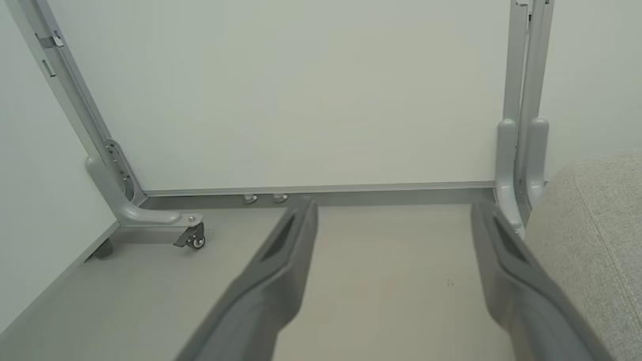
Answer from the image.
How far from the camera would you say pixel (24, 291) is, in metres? 0.792 m
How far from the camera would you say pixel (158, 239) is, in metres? 1.051 m
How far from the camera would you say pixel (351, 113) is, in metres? 0.853 m
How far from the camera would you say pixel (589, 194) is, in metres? 0.391 m
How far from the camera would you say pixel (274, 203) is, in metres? 1.087 m
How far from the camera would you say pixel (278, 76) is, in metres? 0.846 m
